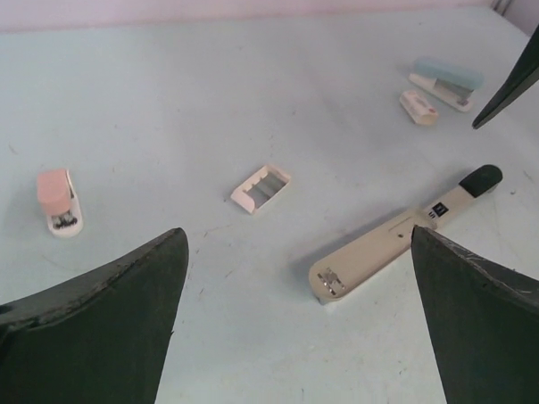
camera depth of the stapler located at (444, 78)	0.561 metres
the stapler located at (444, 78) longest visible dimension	0.094 metres
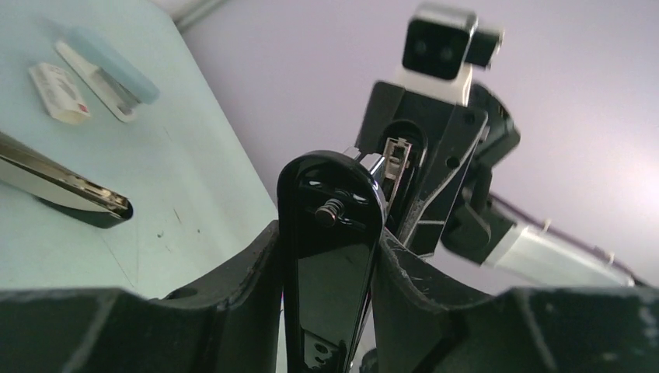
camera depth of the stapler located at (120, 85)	0.388 metres
